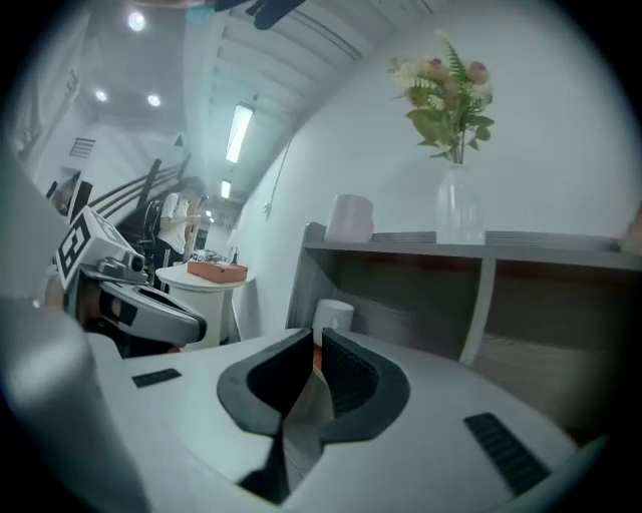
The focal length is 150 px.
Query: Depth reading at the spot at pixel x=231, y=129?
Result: 1393 millimeters.
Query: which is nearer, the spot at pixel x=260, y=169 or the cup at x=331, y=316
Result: The cup at x=331, y=316.
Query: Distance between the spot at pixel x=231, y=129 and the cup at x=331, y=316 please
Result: 2312 millimeters.
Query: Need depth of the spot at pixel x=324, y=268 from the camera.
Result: 376 millimeters.
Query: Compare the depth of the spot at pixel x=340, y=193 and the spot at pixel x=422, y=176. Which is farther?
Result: The spot at pixel x=340, y=193.
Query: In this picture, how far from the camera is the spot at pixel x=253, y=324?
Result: 1077 millimeters.
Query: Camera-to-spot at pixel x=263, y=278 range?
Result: 1037 millimeters.
